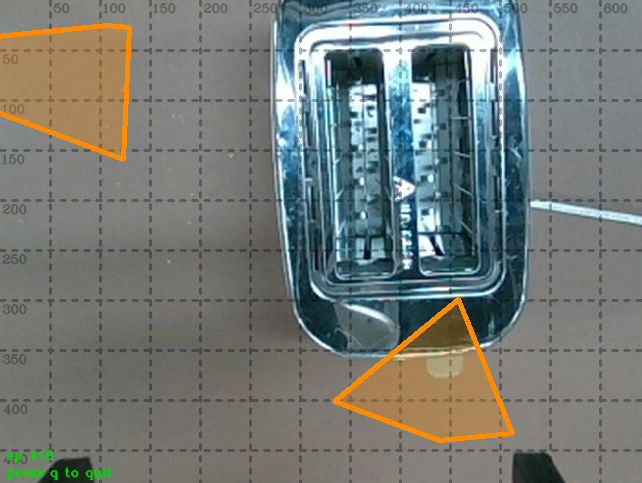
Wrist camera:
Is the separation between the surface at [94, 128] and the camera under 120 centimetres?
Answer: Yes.
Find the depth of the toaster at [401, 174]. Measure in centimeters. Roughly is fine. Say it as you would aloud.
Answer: Forty-three centimetres.
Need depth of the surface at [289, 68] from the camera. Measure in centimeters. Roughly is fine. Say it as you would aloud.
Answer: Forty-two centimetres.
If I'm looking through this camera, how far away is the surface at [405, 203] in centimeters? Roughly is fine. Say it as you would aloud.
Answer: Forty-four centimetres.
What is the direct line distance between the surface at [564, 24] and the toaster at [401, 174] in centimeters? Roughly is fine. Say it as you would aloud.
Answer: Twenty-five centimetres.
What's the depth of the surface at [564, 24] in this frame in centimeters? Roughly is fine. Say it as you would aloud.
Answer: Fifty-eight centimetres.
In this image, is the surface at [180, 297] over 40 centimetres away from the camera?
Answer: Yes.
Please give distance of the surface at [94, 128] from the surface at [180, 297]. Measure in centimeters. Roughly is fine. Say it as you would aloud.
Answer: Seventeen centimetres.
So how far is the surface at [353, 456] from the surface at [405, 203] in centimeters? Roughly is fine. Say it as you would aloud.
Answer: Thirty-one centimetres.
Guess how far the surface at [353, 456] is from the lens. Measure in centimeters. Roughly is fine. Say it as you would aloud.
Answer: Sixty-five centimetres.
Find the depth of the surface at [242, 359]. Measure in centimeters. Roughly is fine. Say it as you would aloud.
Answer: Sixty-five centimetres.
